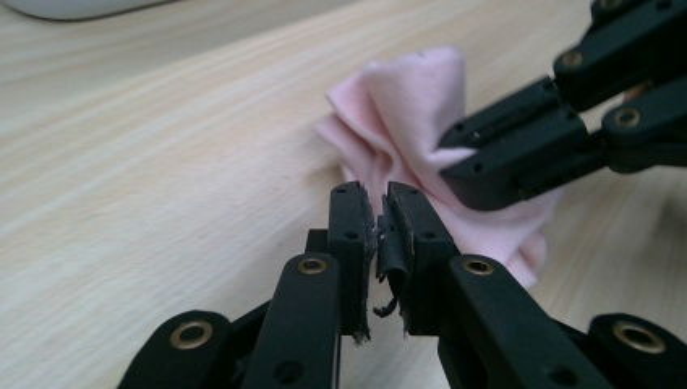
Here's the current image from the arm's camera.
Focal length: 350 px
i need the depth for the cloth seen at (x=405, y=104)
10.9 centimetres or so.

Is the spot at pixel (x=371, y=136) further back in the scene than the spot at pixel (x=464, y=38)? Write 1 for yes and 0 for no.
0

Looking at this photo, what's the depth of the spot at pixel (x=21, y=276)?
Maybe 10.0 centimetres.

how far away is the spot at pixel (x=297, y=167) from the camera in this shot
It's roughly 14.2 centimetres from the lens.

